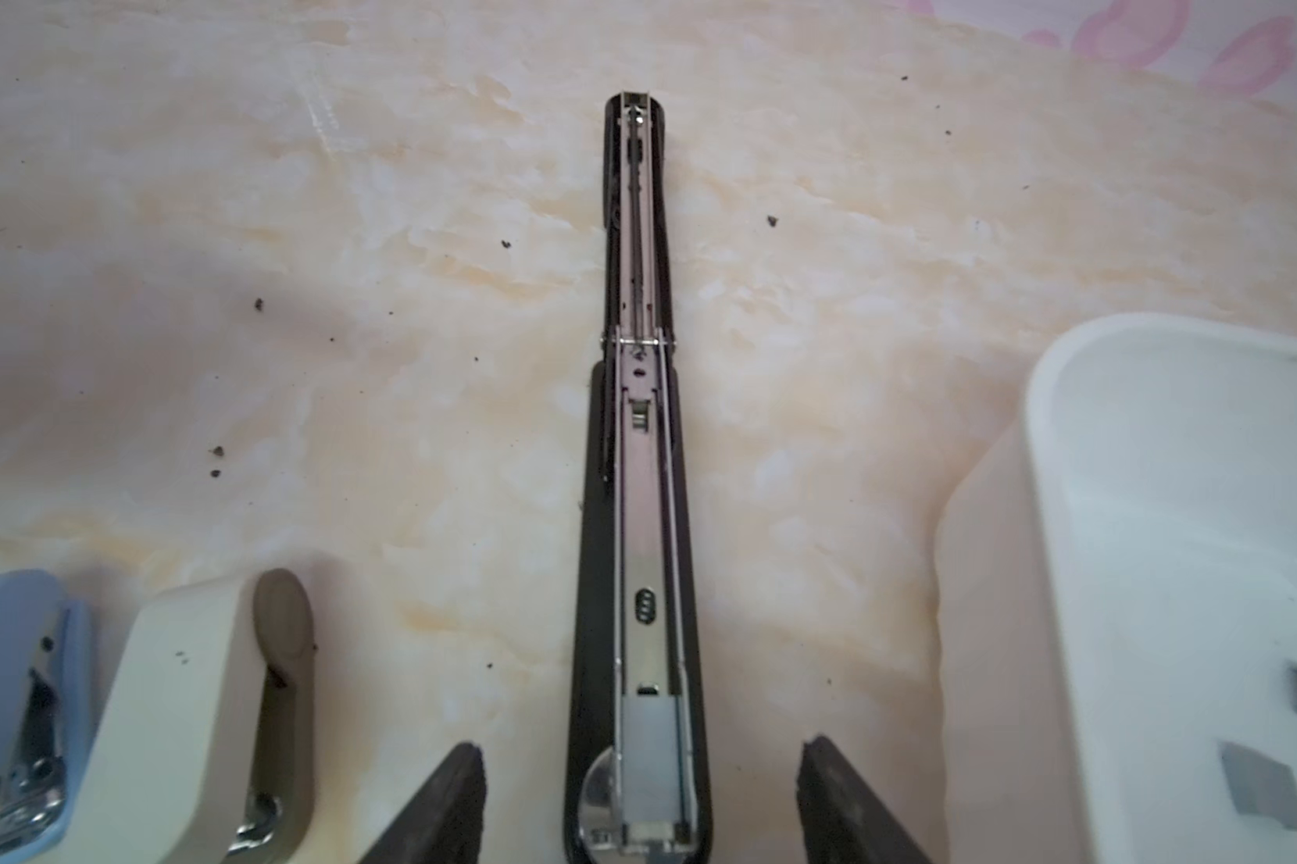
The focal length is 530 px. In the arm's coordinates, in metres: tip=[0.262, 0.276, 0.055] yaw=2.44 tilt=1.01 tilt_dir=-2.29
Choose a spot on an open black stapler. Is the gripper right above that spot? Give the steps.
Open black stapler: pixel (637, 454)
Spot straight below the gripper: (631, 772)
Error right in the picture: about 0.002 m
Error up in the picture: about 0.075 m
Picture right, in the arm's axes = (cos(yaw), sin(yaw)) = (cos(2.44), sin(2.44)) = (-0.764, 0.645)
Picture up, in the arm's axes = (-sin(yaw), cos(yaw)) = (-0.645, -0.764)
Move = error right * picture right + error up * picture up = 0.002 * (-0.764, 0.645) + 0.075 * (-0.645, -0.764) = (-0.050, -0.056) m
Target = tip + move = (0.262, 0.276) + (-0.050, -0.056) = (0.212, 0.220) m
Length of the move = sqrt((-0.050)^2 + (-0.056)^2) = 0.075 m
Lined up (within 0.02 m)? 0.075 >= 0.02, so no
